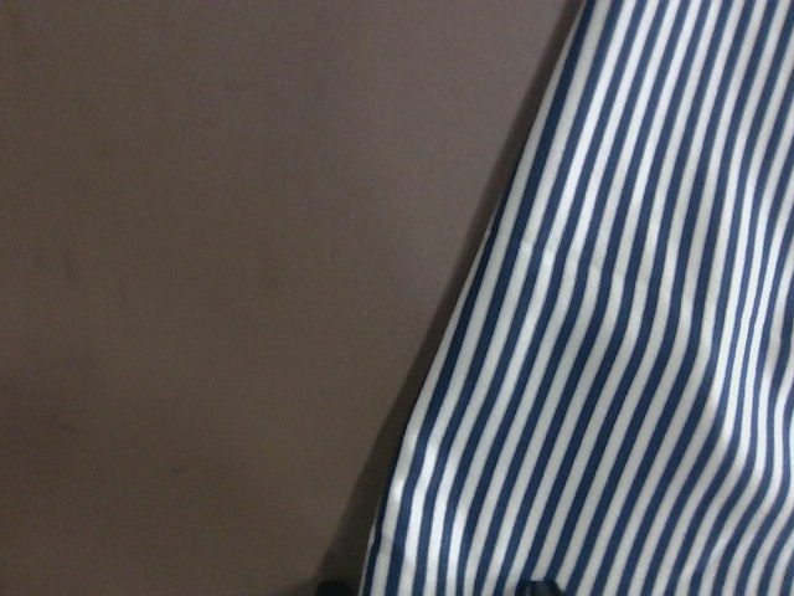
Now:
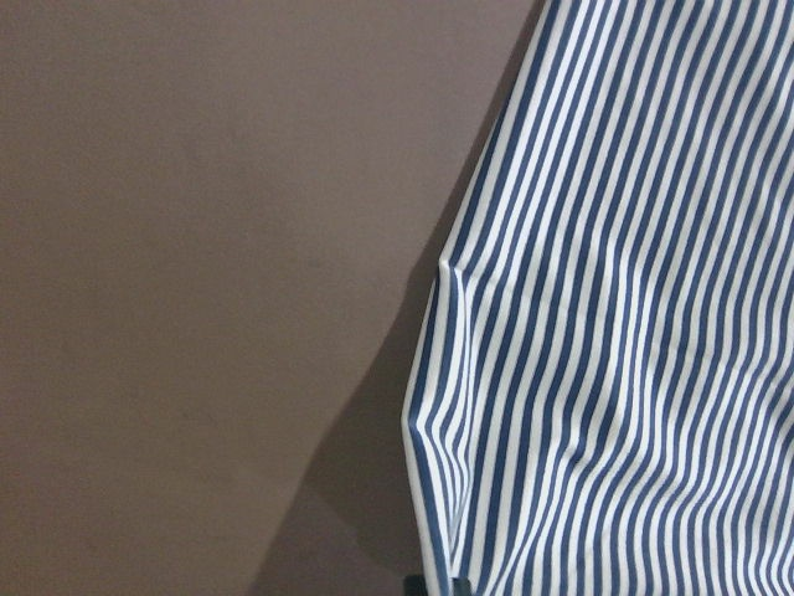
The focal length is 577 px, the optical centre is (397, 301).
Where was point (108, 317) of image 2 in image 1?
out of view
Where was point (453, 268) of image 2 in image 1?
moved
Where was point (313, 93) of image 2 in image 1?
out of view
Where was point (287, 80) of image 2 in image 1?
out of view
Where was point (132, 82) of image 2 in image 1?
out of view
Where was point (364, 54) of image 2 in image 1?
out of view
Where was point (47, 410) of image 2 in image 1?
out of view
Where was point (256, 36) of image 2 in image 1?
out of view
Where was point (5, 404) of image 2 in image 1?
out of view
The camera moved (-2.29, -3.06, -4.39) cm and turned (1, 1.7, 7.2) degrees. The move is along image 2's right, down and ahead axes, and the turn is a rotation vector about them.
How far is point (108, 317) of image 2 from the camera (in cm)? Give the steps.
In image 1: out of view, so can't triangulate
Depth by eye ≈ 16.7 cm
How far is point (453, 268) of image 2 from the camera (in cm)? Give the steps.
In image 1: it moved, so can't triangulate
Depth by eye ≈ 18.4 cm
